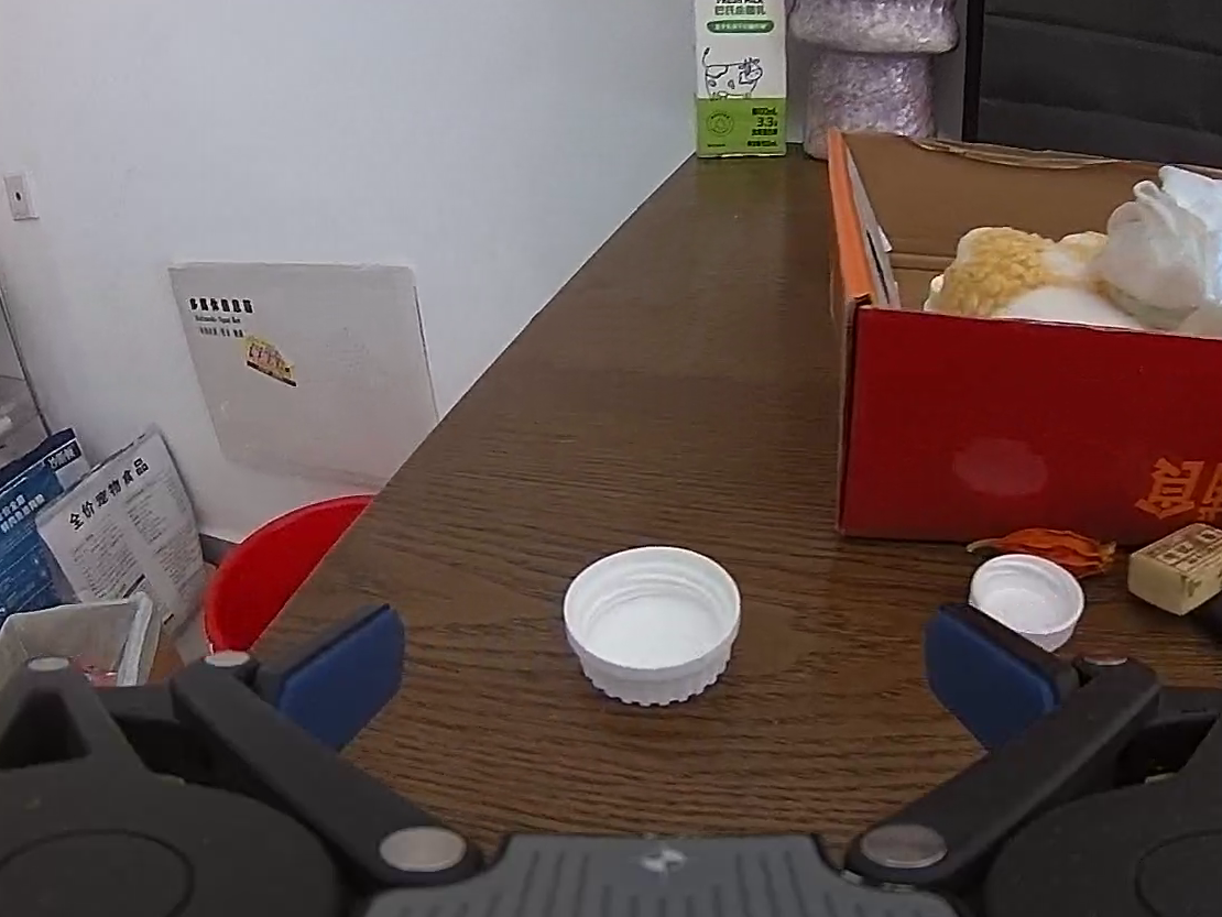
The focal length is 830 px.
If this image were rotated a full 360 degrees, on which side of the large white cap near x=652, y=636 would the tan block near x=1188, y=568 be, left or right?
1) right
2) left

1

Which side of the photo is the red bin near x=277, y=568 not on, left or right?
1) left
2) right

2

If the image is given a quarter turn clockwise, would the tan block near x=1188, y=568 end up above or below the large white cap near x=652, y=636?
1) above
2) below

2

Which side of the orange peel would you tap to send it toward the middle of the picture, right or left?
1) right
2) left

1

